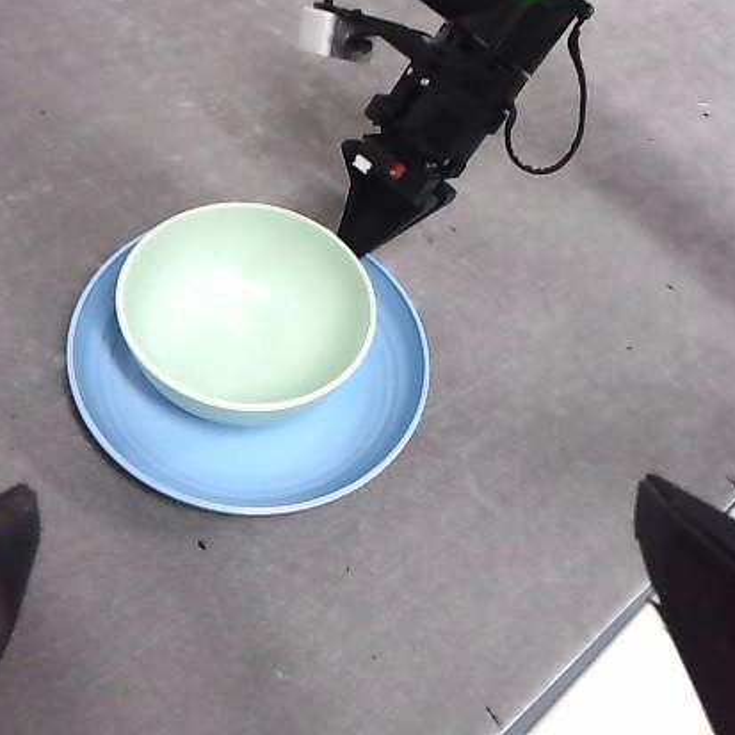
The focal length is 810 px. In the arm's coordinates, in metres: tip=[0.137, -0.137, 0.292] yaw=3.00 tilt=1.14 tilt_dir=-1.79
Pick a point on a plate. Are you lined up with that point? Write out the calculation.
Plate: at (346, 451)
Going straight down, the gripper lands: below the image
Gap right in the image ≈ 0.044 m
Gap up in the image ≈ 0.187 m
Image right, in the arm's axes = (cos(yaw), sin(yaw)) = (cos(3.00), sin(3.00)) = (-0.990, 0.141)
Image up, in the arm's axes = (-sin(yaw), cos(yaw)) = (-0.141, -0.990)
Move = gap right × image right + gap up × image up = 0.044 × (-0.990, 0.141) + 0.187 × (-0.141, -0.990) = (-0.070, -0.179) m
Goal = tip + move = (0.137, -0.137) + (-0.070, -0.179) = (0.067, -0.316) m
Length of the move = √((-0.070)² + (-0.179)²) = 0.192 m
Lined up (within 0.02 m)? 0.192 ≥ 0.02, so no
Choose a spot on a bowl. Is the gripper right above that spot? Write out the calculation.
Bowl: at (242, 299)
Going straight down, the gripper lands: below the image
Gap right in the image ≈ -0.021 m
Gap up in the image ≈ 0.282 m
Image right, in the arm's axes = (cos(yaw), sin(yaw)) = (cos(3.00), sin(3.00)) = (-0.990, 0.141)
Image up, in the arm's axes = (-sin(yaw), cos(yaw)) = (-0.141, -0.990)
Move = gap right × image right + gap up × image up = -0.021 × (-0.990, 0.141) + 0.282 × (-0.141, -0.990) = (-0.019, -0.282) m
Goal = tip + move = (0.137, -0.137) + (-0.019, -0.282) = (0.118, -0.419) m
Length of the move = √((-0.019)² + (-0.282)²) = 0.283 m
Lined up (within 0.02 m)? 0.283 ≥ 0.02, so no
